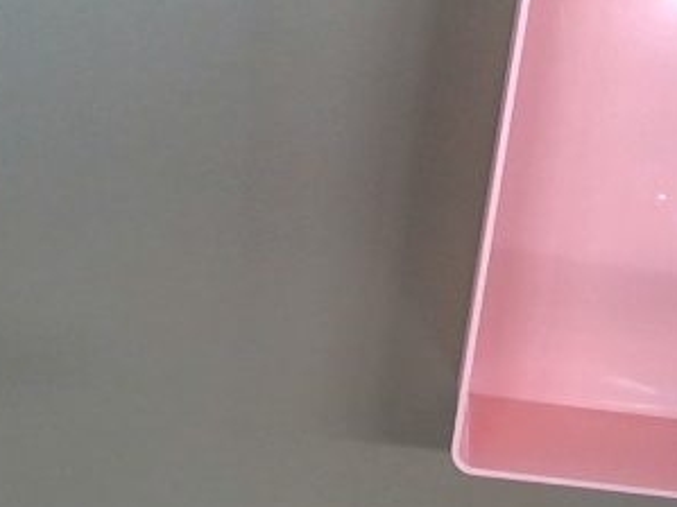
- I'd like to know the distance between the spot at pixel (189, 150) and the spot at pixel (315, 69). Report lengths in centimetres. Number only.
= 10
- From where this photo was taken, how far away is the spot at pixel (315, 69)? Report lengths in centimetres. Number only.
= 56
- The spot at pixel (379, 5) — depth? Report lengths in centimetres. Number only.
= 54
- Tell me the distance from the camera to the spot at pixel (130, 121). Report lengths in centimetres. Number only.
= 57
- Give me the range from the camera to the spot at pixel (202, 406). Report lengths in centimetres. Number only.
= 61
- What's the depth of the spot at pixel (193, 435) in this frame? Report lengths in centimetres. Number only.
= 62
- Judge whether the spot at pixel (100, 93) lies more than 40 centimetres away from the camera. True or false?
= True
